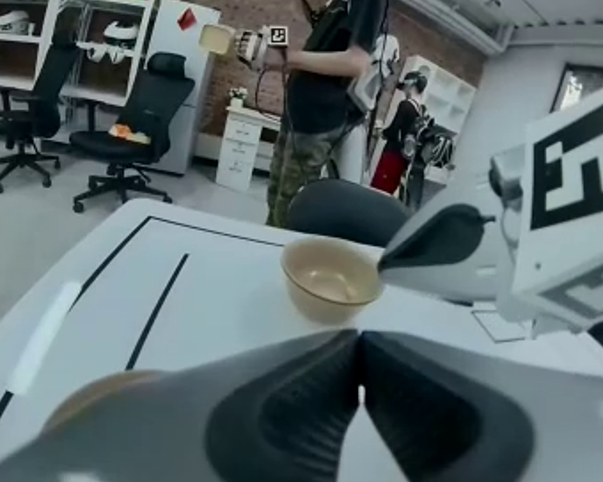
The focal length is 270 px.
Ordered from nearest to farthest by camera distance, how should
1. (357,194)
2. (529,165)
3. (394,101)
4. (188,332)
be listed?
1. (529,165)
2. (188,332)
3. (357,194)
4. (394,101)

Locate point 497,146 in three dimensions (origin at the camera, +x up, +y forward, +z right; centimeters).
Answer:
(110.9, 256.7, 236.6)

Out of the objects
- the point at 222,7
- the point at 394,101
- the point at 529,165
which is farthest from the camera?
the point at 394,101

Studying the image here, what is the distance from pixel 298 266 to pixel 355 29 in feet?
2.724

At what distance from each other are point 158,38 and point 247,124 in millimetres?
1067

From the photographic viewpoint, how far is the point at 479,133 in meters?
2.801

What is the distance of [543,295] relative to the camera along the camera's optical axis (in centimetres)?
8.6

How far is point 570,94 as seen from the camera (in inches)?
69.10

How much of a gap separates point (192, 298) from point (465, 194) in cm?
26.3

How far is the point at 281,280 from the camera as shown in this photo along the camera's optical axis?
32.9 centimetres

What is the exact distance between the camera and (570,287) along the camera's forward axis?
0.081 metres

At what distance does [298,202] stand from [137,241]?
524mm

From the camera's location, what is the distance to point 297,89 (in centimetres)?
89.1

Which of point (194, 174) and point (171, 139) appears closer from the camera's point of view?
point (171, 139)

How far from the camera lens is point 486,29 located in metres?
2.317

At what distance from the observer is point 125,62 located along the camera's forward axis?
2.111 meters

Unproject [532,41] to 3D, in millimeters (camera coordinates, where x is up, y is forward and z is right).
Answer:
(2243, 1805, 2589)

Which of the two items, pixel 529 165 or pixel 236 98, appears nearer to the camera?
pixel 529 165

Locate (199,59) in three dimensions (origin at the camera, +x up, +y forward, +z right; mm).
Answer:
(1446, 1890, -905)

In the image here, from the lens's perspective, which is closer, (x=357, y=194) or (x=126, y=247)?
(x=126, y=247)

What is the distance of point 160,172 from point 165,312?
257.9 cm

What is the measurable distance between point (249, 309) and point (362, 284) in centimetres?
13.0

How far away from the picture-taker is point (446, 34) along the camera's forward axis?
2411mm
